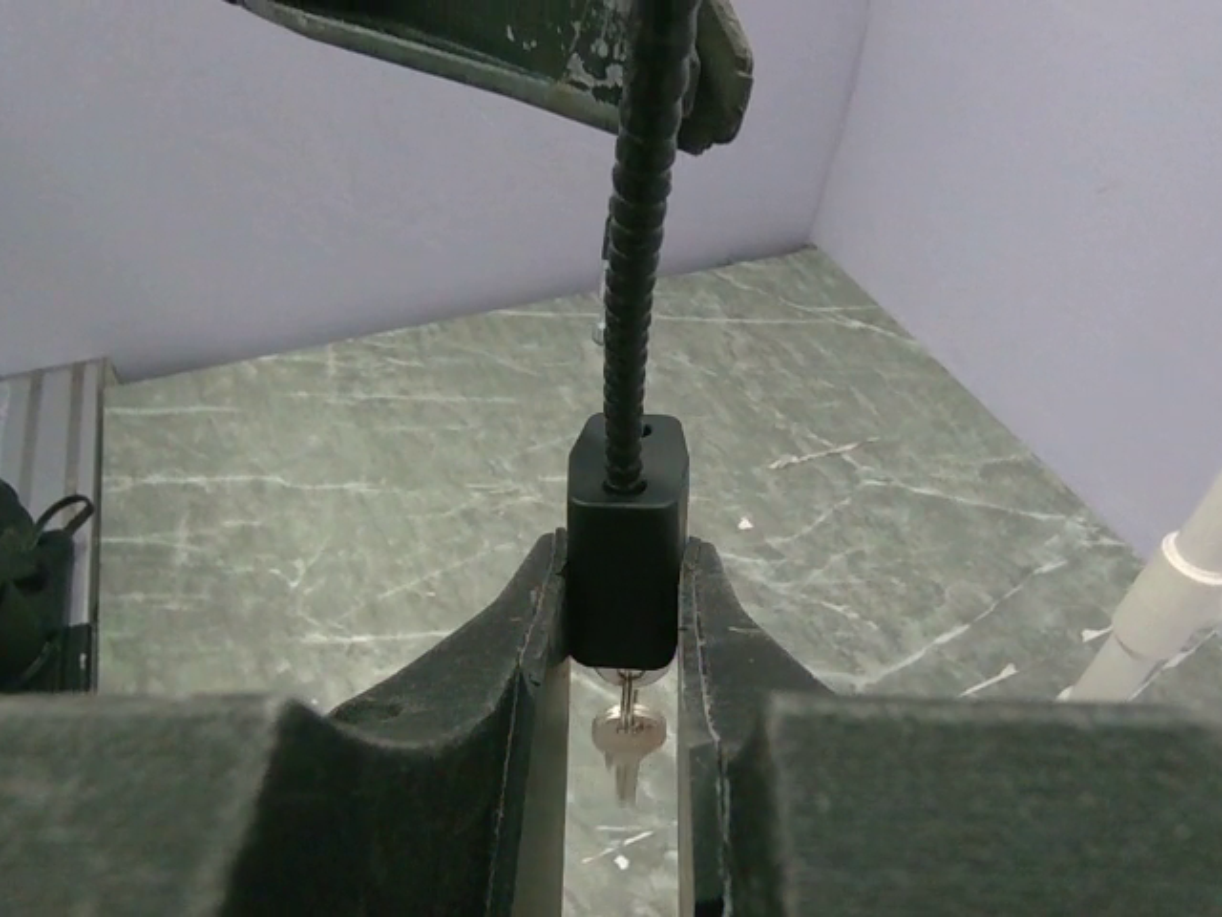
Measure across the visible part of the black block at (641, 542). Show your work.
Actual size ≈ 1.7 cm
Endpoints: (567, 539), (683, 545)
Size in the image = √((683 - 567)² + (545 - 539)²) = 116 px
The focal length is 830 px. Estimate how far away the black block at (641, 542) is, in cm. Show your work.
Distance from the camera = focal length × actual size / size in the image = 830 × 1.7 / 116 = 12.2 cm
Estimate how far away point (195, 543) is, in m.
0.578
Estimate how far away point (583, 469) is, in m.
0.125
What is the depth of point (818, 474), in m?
0.671
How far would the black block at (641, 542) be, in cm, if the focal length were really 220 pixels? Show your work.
Distance from the camera = focal length × actual size / size in the image = 220 × 1.7 / 116 = 3.2 cm
